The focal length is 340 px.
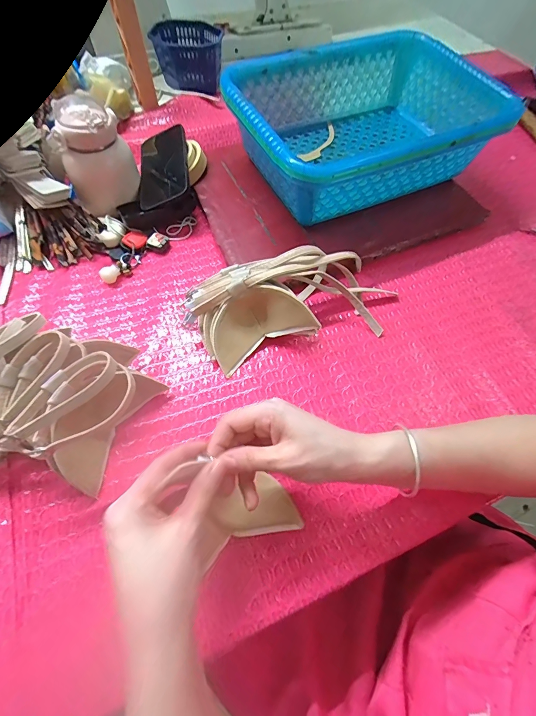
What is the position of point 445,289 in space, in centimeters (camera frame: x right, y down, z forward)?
(24.2, -9.4, 46.0)

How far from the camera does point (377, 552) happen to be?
0.999 feet

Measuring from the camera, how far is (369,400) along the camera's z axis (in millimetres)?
376

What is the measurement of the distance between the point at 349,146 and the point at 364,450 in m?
0.527

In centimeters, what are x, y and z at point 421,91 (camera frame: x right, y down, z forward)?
(25.9, -45.0, 56.9)

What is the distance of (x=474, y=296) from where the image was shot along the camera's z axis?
45.4cm

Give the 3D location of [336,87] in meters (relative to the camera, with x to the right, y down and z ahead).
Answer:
(0.115, -0.454, 0.567)

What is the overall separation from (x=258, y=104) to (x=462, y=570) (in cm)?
68.0

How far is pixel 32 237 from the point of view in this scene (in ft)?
1.514

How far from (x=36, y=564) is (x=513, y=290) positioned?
623 millimetres

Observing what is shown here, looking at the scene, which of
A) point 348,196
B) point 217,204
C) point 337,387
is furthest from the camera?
point 217,204

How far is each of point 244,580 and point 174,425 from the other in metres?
0.159

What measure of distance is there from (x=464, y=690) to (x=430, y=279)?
422 mm

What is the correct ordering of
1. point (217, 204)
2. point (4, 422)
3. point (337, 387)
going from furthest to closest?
point (217, 204), point (337, 387), point (4, 422)

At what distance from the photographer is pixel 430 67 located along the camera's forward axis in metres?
0.547

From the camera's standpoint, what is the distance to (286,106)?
21.41 inches

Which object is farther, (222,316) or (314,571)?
(222,316)

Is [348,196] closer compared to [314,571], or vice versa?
[314,571]

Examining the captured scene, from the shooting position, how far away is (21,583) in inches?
11.28

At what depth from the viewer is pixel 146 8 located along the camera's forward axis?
638 mm

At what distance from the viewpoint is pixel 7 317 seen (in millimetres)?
422

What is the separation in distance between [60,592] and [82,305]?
1.020ft
